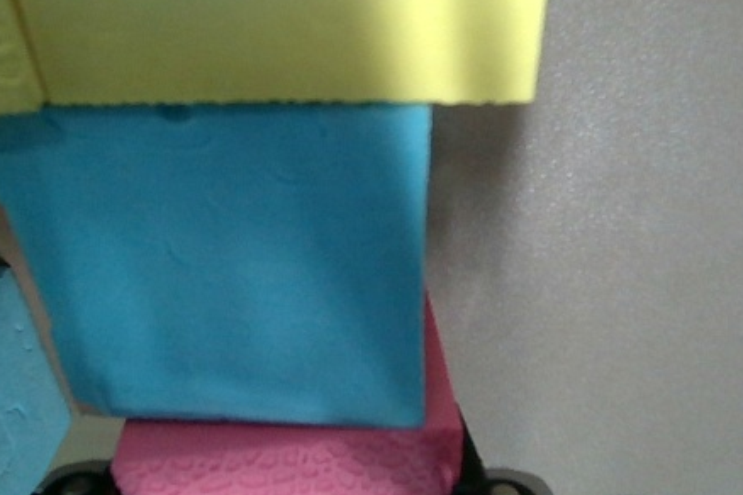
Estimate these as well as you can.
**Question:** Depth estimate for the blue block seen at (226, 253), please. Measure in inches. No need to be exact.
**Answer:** That's 4 in.

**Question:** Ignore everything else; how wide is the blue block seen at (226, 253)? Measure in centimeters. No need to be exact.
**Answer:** About 6 cm, judging by the image.

